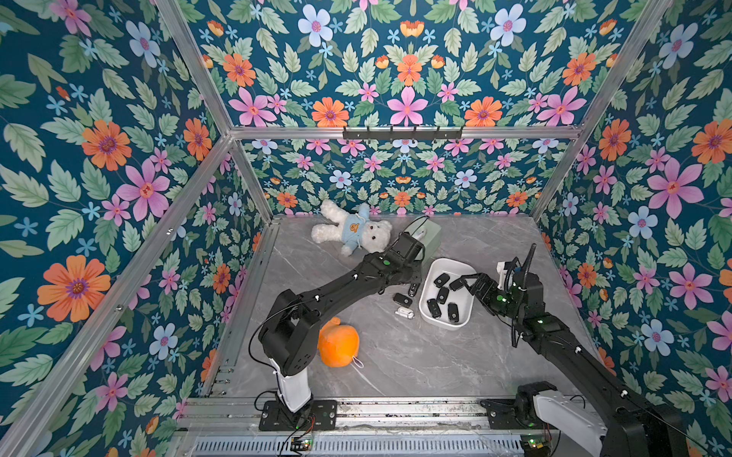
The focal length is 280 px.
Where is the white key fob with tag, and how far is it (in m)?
(402, 311), 0.937 m
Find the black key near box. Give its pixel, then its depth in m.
(434, 306), 0.941 m
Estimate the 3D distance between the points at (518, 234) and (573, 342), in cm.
68.1
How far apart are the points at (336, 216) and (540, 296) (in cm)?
75.9
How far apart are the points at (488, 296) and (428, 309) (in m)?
0.26
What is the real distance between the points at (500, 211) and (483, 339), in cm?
60.0
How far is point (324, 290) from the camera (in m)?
0.53
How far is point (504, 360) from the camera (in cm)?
84.6
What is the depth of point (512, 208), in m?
1.24
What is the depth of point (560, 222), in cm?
109.4
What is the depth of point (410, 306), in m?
0.95
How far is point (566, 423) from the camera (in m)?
0.55
